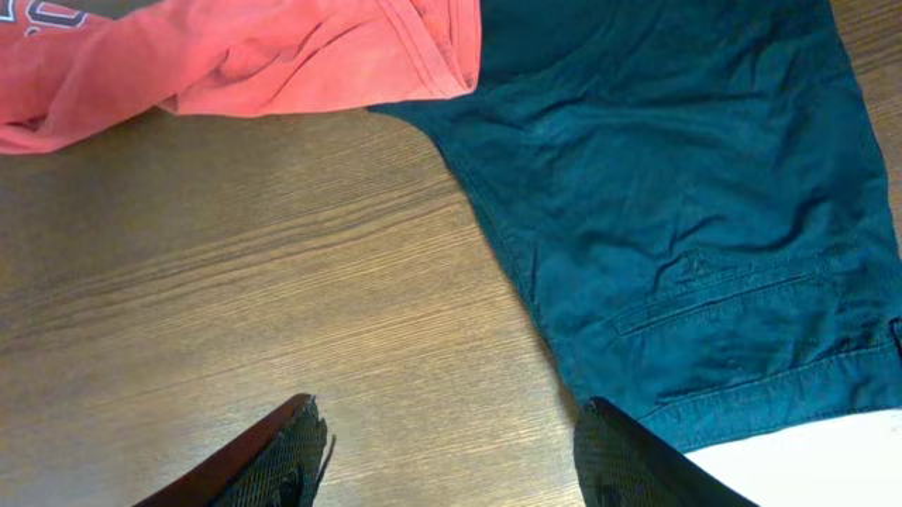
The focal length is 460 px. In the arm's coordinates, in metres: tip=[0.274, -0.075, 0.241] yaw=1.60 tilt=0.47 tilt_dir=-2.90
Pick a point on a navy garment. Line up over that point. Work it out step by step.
Navy garment: at (658, 147)
Going straight down, the gripper lands at: (484, 309)
Offset right in the image ≈ 0.121 m
Offset up in the image ≈ 0.117 m
Image right, in the arm's axes = (cos(yaw), sin(yaw)) = (cos(1.60), sin(1.60)) = (-0.029, 1.000)
Image up, in the arm's axes = (-sin(yaw), cos(yaw)) = (-1.000, -0.029)
Move = offset right × image right + offset up × image up = 0.121 × (-0.029, 1.000) + 0.117 × (-1.000, -0.029) = (-0.121, 0.118) m
Target = tip + move = (0.274, -0.075) + (-0.121, 0.118) = (0.153, 0.043) m
Distance to move = √((-0.121)² + 0.118²) = 0.169 m
Lined up to begin with (within 0.02 m)? 0.169 ≥ 0.02, so no
